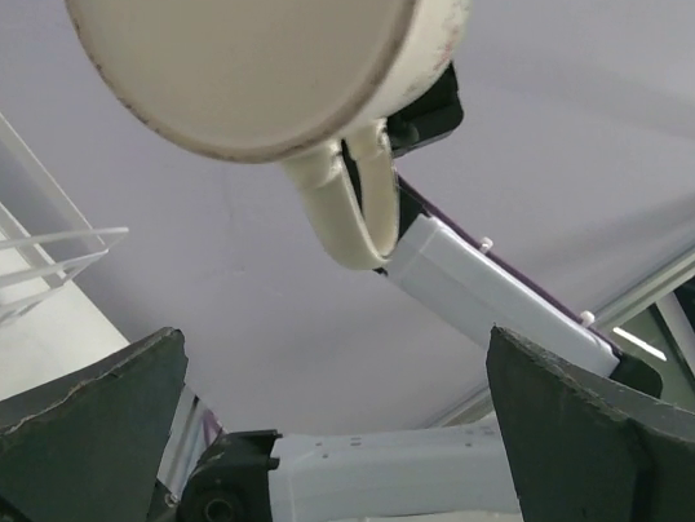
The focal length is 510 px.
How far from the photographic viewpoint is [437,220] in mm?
355

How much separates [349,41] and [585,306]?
0.71 metres

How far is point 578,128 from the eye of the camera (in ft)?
2.15

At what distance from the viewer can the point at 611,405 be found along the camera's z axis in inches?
3.46

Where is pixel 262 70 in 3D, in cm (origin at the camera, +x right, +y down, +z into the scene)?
(-2.1, -4.7, 12.7)

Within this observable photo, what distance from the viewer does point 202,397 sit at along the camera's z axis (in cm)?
69.4

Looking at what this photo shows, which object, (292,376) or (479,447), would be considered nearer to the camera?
(479,447)

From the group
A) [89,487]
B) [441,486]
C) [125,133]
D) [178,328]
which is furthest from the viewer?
[178,328]

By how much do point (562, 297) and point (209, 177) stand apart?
51.1cm

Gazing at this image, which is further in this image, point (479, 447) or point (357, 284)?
point (357, 284)

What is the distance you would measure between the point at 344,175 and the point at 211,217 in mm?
521

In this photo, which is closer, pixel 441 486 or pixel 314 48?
pixel 314 48

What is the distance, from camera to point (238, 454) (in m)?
0.38

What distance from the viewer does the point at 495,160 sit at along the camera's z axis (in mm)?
650

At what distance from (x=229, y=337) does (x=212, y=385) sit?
75 millimetres

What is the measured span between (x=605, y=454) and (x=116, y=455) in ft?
0.30

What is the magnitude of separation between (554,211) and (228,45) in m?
0.64

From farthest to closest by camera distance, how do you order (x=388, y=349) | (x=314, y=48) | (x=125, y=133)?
(x=388, y=349), (x=125, y=133), (x=314, y=48)

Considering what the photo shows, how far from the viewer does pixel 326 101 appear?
4.92 inches

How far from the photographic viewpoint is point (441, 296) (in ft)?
1.20

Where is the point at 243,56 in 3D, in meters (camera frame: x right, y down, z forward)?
(-0.026, -0.051, 0.127)

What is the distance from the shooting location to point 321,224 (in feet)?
0.55

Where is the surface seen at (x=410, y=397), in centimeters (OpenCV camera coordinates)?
(9.1, 20.0, 73.9)
